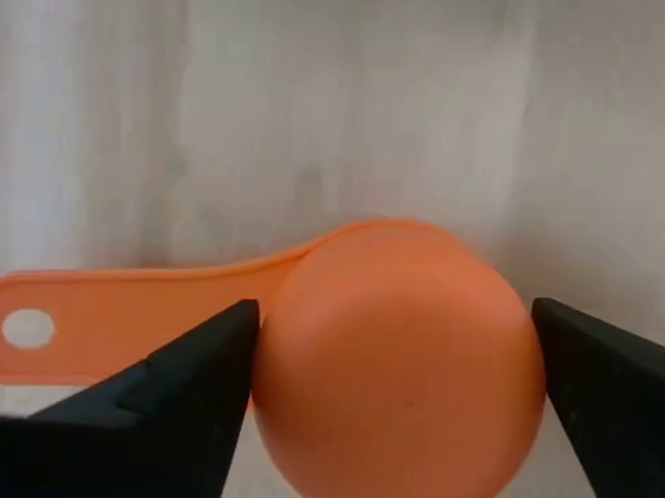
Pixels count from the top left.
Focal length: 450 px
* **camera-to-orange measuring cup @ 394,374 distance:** 3.4 inches
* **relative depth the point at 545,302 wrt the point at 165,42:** -0.9 inches
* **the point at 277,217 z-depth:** 5.0 inches
